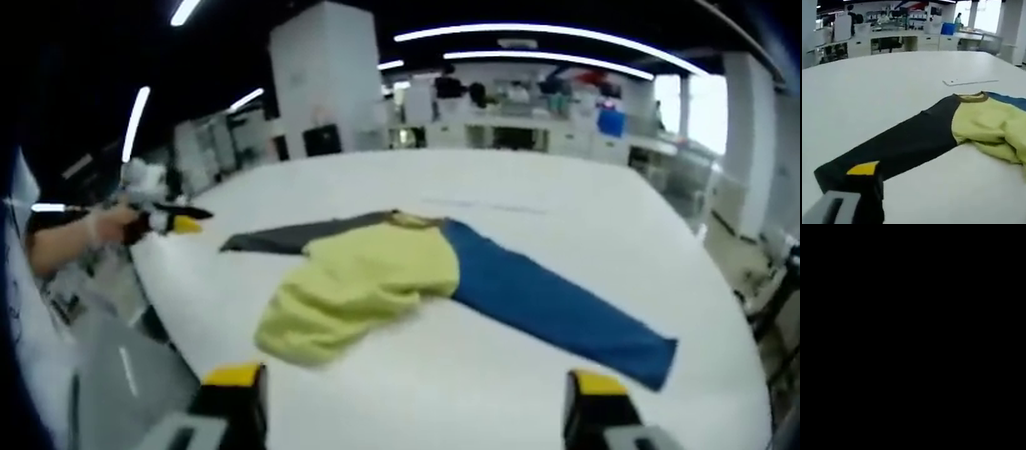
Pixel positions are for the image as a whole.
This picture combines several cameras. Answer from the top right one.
Can you estimate how far the white table at [853, 94] is from the spot at pixel [930, 211]?
Answer:
roughly 45.5 cm
Of the white table at [853, 94] and the spot at pixel [930, 211], is the latter farther from the camera? Return a boolean.
Answer:
False
how much behind the spot at pixel [1003, 149] is the spot at pixel [957, 12]
Answer:
Roughly 559.7 cm farther from the camera.
What's the depth of the spot at pixel [861, 149] in this frame?
Answer:
The depth is 30.1 cm.
